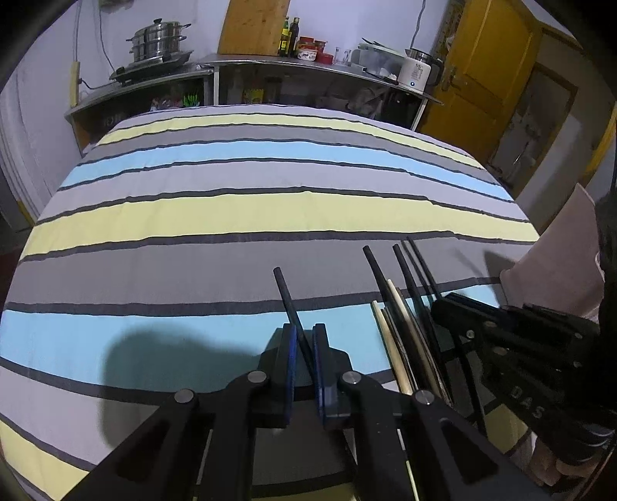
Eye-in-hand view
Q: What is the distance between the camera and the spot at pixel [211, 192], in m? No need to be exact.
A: 0.18
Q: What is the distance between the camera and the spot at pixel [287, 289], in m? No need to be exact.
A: 0.14
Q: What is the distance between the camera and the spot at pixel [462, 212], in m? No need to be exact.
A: 0.24
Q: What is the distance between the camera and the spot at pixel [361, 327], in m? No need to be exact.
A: 0.14
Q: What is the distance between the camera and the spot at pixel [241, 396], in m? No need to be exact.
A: 0.07
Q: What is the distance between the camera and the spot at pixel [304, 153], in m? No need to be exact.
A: 0.24
